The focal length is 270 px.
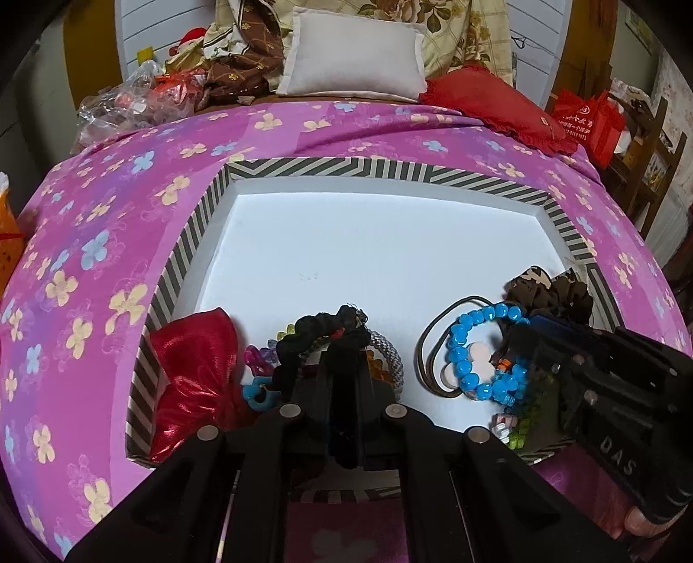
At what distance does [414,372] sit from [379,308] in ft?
0.148

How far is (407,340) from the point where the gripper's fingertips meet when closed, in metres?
0.043

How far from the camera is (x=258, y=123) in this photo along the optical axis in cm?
33.4

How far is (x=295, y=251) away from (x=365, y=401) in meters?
0.127

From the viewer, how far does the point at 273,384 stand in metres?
0.113

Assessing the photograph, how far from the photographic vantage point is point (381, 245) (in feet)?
0.633

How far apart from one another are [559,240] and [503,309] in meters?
0.143

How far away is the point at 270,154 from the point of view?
0.246 meters

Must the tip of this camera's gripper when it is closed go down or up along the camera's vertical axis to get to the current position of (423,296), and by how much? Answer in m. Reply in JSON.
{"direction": "up", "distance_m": 0.031}

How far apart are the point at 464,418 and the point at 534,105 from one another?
0.723 meters

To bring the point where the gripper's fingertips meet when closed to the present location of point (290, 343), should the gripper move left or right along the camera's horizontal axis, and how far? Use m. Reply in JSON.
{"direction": "left", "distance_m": 0.026}

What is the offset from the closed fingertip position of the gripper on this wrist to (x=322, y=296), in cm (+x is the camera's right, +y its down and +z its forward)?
(-1.5, -3.1, 3.5)

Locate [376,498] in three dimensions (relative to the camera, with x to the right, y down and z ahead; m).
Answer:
(0.011, 0.079, 0.078)

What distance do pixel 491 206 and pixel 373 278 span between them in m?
0.162

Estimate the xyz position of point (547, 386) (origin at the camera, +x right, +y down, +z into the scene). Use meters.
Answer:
(0.127, 0.060, 0.126)

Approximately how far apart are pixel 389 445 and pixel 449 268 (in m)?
0.147

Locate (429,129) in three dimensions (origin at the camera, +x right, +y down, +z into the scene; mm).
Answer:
(131, -258, 356)

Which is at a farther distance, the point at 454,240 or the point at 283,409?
the point at 454,240

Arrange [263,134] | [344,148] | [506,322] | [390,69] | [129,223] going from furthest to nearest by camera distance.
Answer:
[390,69]
[263,134]
[344,148]
[129,223]
[506,322]

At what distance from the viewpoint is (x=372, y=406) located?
0.082m

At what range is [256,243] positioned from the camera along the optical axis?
0.188 metres

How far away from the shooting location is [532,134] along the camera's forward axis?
1.319 ft

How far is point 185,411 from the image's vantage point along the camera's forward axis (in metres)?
0.100

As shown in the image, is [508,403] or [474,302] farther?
[474,302]

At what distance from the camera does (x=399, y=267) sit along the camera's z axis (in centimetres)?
18.2

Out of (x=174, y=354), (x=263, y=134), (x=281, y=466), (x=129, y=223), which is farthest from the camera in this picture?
(x=263, y=134)
